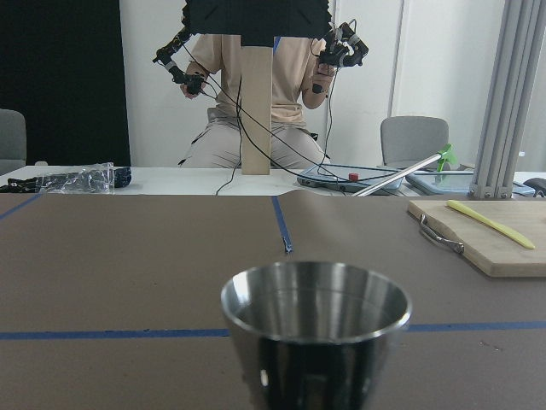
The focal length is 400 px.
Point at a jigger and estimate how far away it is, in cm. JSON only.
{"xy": [316, 354], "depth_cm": 18.1}
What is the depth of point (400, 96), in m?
2.602
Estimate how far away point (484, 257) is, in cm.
44.3
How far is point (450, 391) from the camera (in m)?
0.270
